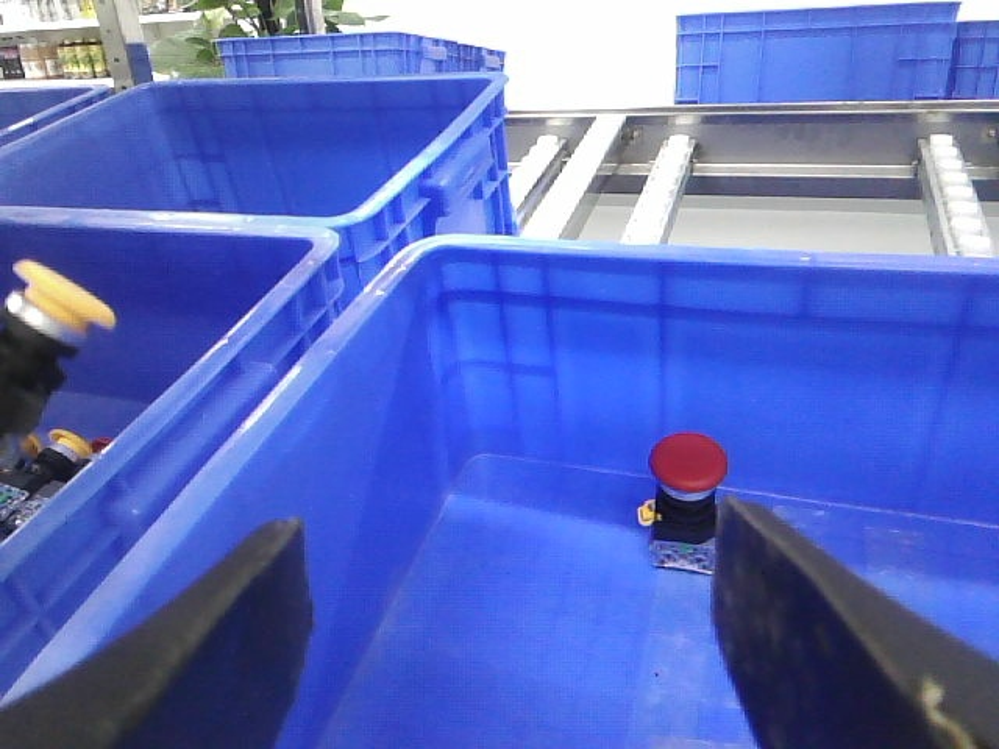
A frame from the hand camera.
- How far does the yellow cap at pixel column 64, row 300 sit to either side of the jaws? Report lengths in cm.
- 17.1 cm to the left.
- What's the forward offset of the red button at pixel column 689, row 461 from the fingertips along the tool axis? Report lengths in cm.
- Roughly 23.4 cm.
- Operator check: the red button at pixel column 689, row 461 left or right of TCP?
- Right.
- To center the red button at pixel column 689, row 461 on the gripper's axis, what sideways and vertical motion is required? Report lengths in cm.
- 9.3 cm to the right, 10.8 cm down.
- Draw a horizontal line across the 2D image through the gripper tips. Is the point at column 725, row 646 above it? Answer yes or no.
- No.
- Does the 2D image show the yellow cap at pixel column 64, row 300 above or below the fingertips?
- Above.
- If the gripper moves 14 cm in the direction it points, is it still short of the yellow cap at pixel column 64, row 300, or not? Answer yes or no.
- Yes.
